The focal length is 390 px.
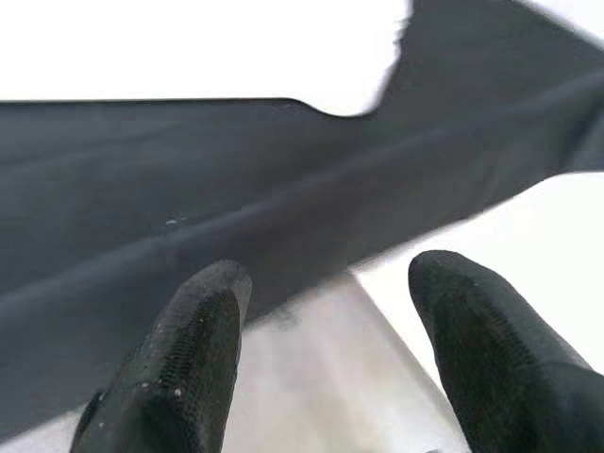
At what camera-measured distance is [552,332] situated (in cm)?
6.5

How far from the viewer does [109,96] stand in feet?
0.695

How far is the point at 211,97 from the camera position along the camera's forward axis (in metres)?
0.234

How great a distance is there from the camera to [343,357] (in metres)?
0.864

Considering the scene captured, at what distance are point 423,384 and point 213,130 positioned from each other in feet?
2.651

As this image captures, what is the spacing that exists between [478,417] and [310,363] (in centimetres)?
82.3

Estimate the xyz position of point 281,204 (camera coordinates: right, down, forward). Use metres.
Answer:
(-0.012, -0.011, 0.201)

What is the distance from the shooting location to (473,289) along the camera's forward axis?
0.251 feet

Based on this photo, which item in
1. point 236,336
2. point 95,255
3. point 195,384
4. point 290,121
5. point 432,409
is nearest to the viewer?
point 195,384

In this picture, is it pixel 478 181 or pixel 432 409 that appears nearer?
pixel 478 181

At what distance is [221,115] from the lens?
23.4cm

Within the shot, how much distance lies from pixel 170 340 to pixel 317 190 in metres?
0.153

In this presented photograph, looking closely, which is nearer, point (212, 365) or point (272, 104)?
point (212, 365)

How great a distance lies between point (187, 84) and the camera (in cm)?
21.9

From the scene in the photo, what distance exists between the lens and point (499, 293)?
0.074 metres

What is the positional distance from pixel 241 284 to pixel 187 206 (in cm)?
10.6

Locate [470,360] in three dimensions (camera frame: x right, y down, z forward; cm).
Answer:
(3.2, 2.6, 7.3)

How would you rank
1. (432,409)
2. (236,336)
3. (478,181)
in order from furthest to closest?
1. (432,409)
2. (478,181)
3. (236,336)

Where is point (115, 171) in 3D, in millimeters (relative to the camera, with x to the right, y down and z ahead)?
(-97, -28, 197)

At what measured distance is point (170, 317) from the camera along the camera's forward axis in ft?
0.238

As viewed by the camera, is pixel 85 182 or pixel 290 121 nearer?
pixel 85 182
